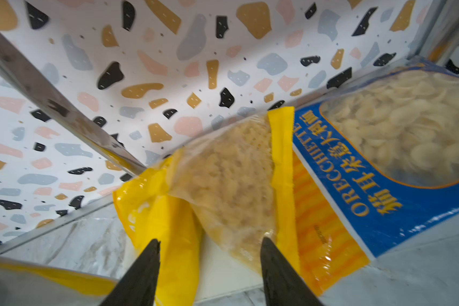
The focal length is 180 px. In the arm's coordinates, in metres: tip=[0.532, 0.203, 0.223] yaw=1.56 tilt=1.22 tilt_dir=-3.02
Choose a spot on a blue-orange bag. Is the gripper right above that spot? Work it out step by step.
Blue-orange bag: pixel (375, 202)
Spot straight below the gripper: (253, 282)
Gap right in the picture ≈ 0.121 m
Gap up in the picture ≈ 0.042 m
Picture right, in the arm's axes = (cos(yaw), sin(yaw)) = (cos(1.56), sin(1.56)) = (0.011, 1.000)
Picture up, in the arm's axes = (-sin(yaw), cos(yaw)) = (-1.000, 0.011)
Move = gap right × picture right + gap up × picture up = 0.121 × (0.011, 1.000) + 0.042 × (-1.000, 0.011) = (-0.041, 0.121) m
Goal = tip + move = (0.532, 0.203) + (-0.041, 0.121) = (0.491, 0.324) m
Length of the move = √((-0.041)² + 0.121²) = 0.128 m
Lined up (within 0.02 m)? 0.128 ≥ 0.02, so no
